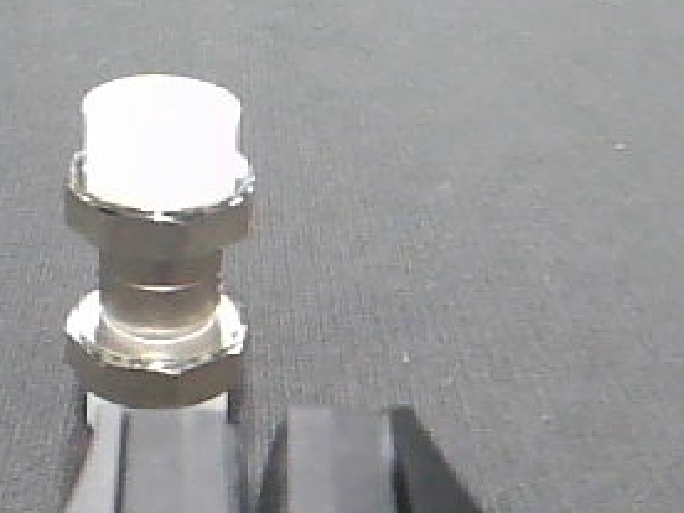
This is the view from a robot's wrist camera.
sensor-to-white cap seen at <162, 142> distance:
28.5 centimetres.
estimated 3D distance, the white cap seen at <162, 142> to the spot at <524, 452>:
14.1 centimetres.
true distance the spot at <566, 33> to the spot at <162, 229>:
45.4 centimetres.
